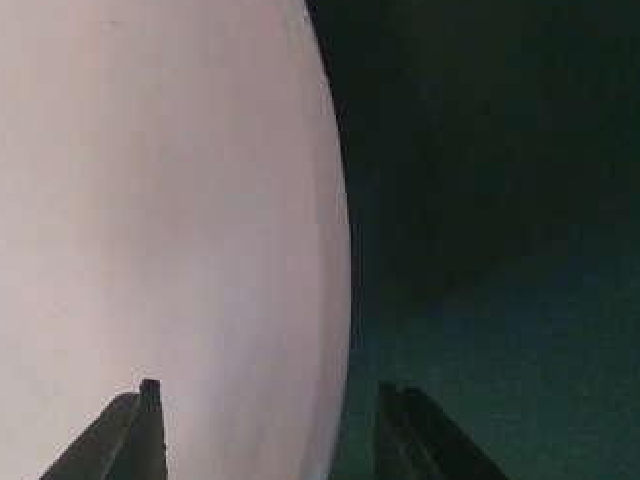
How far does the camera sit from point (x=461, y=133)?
about 10.4 cm

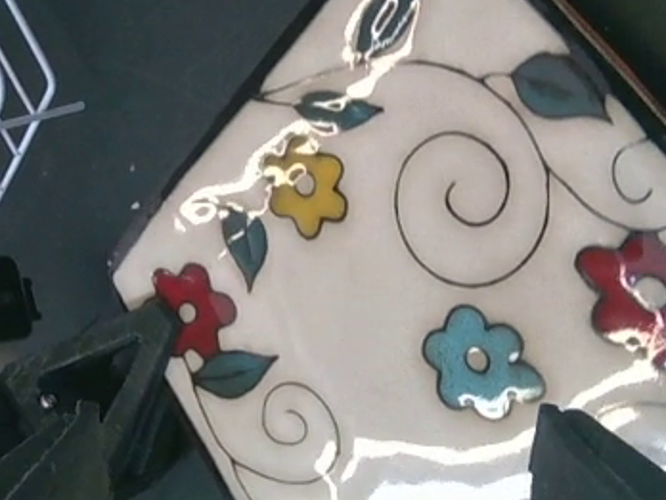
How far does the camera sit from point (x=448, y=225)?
about 22.3 cm

